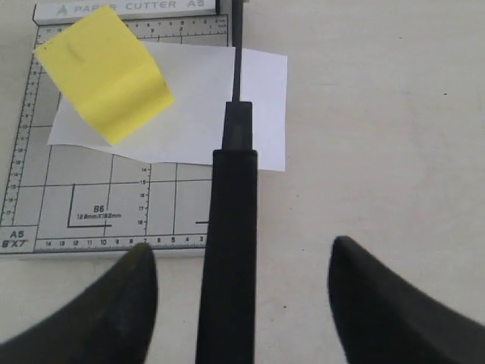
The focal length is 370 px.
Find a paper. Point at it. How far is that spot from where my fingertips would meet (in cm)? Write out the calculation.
Where the fingertips would meet: at (245, 270), depth ≈ 12.0 cm
Paper: at (101, 68), depth ≈ 24.3 cm
Ahead = object depth − fingertip depth = 24.3 − 12.0 = 12.3 cm
Right of the fingertips ≈ -9.1 cm
Down from the fingertips ≈ -9.6 cm
Total distance = √(ahead² + right² + down²) = √(12.3² + (-9.1)² + (-9.6)²) = 18.1 cm
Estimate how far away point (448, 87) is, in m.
0.32
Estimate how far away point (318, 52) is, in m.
0.34
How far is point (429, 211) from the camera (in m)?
0.29
